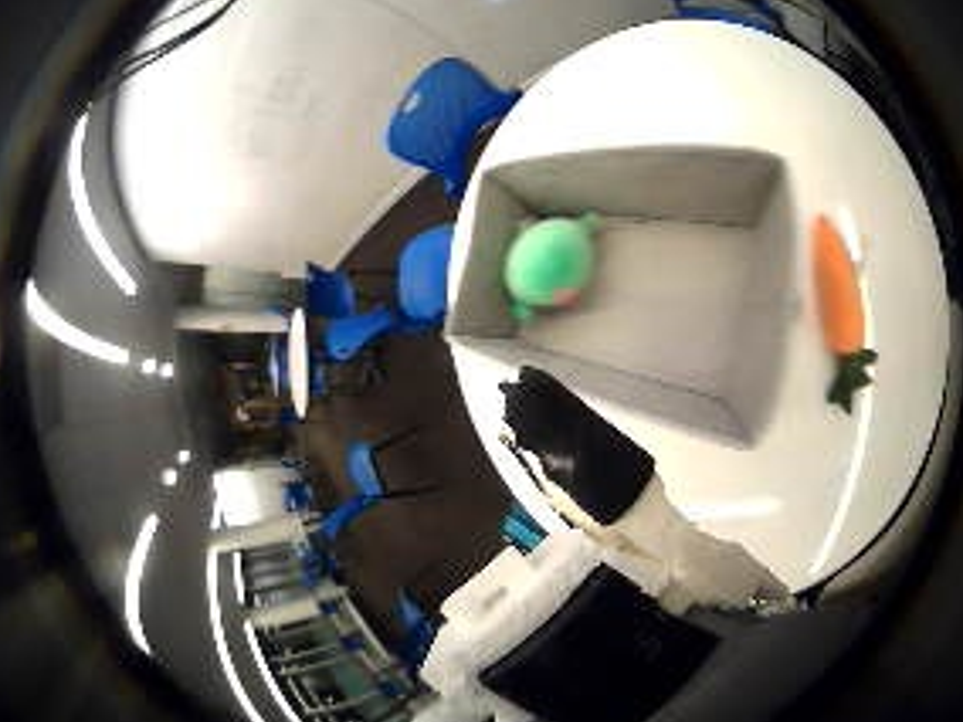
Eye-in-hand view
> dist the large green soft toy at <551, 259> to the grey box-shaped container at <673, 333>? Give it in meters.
0.183 meters
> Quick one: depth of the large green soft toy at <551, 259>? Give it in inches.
11.8 inches
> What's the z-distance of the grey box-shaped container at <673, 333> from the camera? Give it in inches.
11.2 inches
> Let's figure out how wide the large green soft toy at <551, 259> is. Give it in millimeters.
110 millimeters
